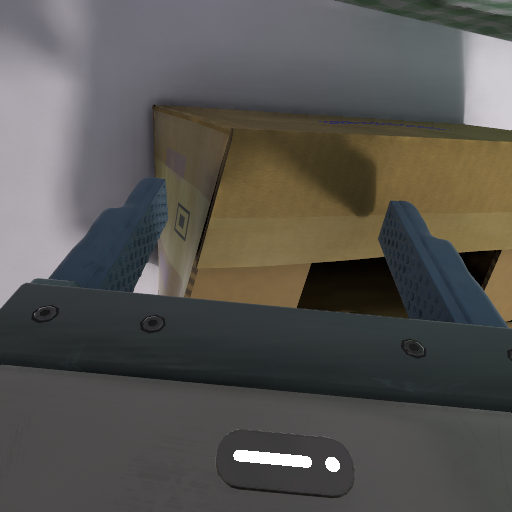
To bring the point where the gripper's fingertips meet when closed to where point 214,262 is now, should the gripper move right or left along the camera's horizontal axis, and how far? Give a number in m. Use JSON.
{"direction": "left", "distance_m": 0.026}

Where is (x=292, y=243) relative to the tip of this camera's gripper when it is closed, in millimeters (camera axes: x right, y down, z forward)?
(8, 15, 4)

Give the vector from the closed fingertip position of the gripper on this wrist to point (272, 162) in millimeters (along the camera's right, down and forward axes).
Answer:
(-2, -18, -12)

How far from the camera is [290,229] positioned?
16.3 centimetres

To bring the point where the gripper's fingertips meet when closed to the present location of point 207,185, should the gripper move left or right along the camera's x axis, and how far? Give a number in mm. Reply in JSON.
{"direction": "left", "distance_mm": 29}

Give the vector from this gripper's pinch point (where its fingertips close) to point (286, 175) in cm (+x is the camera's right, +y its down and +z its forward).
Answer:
(0.4, -1.3, -0.8)

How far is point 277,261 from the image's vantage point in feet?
0.546

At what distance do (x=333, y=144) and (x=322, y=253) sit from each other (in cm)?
4.9

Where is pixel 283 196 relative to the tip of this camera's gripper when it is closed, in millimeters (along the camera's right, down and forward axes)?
(3, -5, -5)

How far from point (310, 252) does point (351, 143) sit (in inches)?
1.98

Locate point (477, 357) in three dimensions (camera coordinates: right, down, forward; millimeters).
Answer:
(42, 19, 71)

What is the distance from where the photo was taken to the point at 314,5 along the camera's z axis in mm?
241

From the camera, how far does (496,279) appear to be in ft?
0.759

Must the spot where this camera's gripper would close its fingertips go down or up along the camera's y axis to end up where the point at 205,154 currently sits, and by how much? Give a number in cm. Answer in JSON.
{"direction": "up", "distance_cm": 2.5}

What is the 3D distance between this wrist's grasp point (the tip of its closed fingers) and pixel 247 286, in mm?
40

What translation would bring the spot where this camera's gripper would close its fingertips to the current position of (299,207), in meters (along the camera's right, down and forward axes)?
(0.010, -0.001, -0.001)

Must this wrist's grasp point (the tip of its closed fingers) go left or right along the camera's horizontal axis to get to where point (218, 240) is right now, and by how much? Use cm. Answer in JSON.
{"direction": "left", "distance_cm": 2.4}

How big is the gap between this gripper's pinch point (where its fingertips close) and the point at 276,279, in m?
0.037

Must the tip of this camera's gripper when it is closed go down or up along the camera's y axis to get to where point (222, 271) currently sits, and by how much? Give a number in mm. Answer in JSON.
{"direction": "down", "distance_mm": 27}

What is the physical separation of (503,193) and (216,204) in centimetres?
15.4
